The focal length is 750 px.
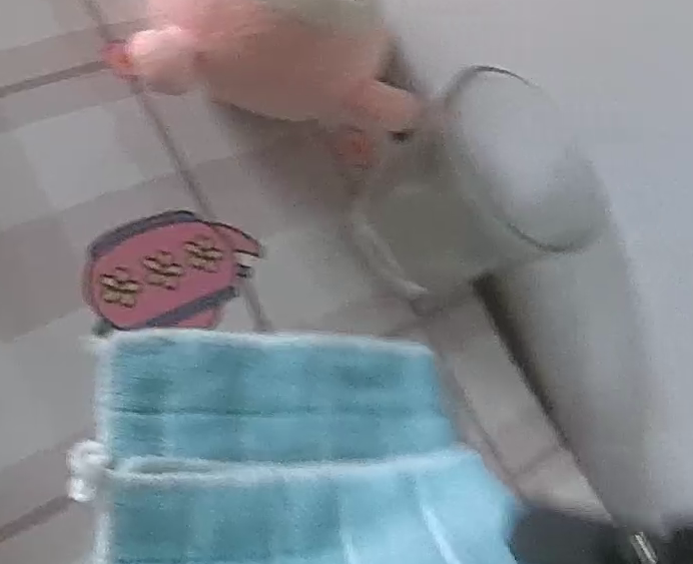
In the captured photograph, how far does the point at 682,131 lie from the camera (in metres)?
0.27

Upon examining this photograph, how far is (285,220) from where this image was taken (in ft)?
0.96

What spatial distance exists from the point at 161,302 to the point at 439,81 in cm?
17.0

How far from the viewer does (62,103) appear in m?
0.26

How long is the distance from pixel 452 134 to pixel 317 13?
0.201 feet

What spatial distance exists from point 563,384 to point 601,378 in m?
0.02

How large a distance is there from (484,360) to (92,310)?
171mm

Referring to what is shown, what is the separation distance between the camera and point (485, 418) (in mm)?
315

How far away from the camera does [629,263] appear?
30.1cm

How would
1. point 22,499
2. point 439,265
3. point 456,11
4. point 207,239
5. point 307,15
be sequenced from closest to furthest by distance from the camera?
point 22,499 < point 307,15 < point 207,239 < point 439,265 < point 456,11

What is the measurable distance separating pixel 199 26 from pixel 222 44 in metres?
0.01

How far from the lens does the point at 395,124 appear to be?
29.2 centimetres

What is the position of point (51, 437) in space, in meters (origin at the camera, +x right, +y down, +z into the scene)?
(-0.092, 0.048, 0.219)

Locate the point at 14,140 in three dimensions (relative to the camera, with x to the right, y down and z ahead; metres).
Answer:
(-0.113, -0.054, 0.243)

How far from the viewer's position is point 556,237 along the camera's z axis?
26.8 cm

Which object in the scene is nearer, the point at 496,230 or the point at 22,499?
the point at 22,499

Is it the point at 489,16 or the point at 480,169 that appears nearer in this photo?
the point at 480,169

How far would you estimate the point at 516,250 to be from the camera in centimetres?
26.4

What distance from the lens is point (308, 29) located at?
25.2 centimetres

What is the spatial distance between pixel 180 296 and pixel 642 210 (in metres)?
0.18

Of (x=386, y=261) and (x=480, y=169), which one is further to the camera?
(x=386, y=261)

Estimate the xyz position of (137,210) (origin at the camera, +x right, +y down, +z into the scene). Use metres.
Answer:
(-0.073, -0.026, 0.260)

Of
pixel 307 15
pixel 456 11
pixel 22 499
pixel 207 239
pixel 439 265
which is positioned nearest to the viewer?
pixel 22 499
